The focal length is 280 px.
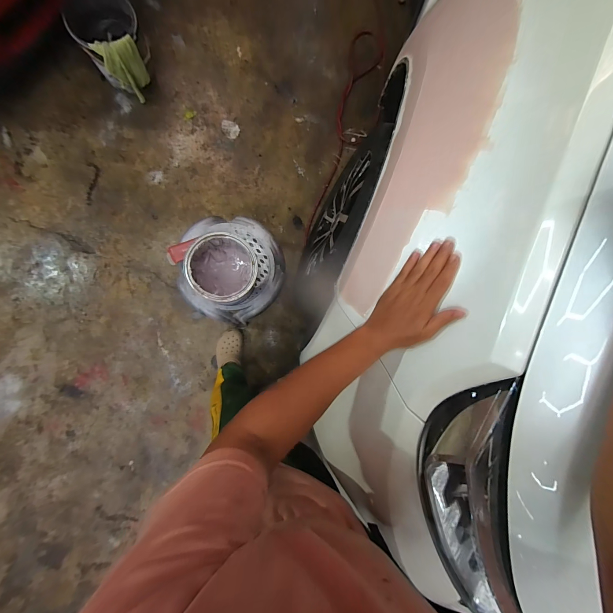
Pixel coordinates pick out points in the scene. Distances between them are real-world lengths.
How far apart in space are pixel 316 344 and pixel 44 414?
1.29 m

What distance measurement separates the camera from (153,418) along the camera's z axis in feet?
4.11

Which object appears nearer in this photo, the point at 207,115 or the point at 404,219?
the point at 404,219

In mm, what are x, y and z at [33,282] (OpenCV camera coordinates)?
(-1123, -101, 1159)

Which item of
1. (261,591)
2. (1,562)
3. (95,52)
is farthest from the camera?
(1,562)

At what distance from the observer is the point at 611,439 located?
281 millimetres

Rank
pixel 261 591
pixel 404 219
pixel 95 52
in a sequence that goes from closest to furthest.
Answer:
pixel 261 591, pixel 404 219, pixel 95 52

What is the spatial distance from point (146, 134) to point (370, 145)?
99.7cm

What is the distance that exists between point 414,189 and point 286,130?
1.13 metres

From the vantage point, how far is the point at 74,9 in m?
1.00

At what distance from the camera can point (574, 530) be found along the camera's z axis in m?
0.35

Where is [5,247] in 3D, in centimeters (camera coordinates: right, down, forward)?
(-121.3, -23.9, 113.7)

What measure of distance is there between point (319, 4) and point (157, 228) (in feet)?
4.48

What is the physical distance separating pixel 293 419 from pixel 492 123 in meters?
0.50

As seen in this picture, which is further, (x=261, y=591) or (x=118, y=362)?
(x=118, y=362)

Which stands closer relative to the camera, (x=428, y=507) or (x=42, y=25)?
(x=428, y=507)

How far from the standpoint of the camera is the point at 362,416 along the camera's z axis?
1.856 ft

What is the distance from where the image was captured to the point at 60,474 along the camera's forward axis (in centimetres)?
119.2

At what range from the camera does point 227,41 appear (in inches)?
50.99

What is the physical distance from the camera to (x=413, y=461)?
0.48 m

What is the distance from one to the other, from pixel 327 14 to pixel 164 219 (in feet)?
4.27

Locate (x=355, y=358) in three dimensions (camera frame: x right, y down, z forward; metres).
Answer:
(0.073, 0.077, 0.420)

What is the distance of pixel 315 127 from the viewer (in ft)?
4.48
